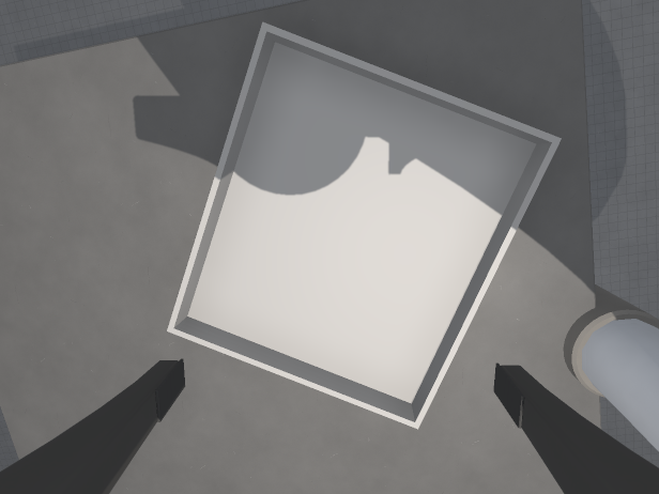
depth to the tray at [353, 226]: 39.8 centimetres
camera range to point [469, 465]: 44.3 centimetres
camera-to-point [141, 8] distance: 113.0 centimetres
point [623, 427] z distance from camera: 126.0 centimetres
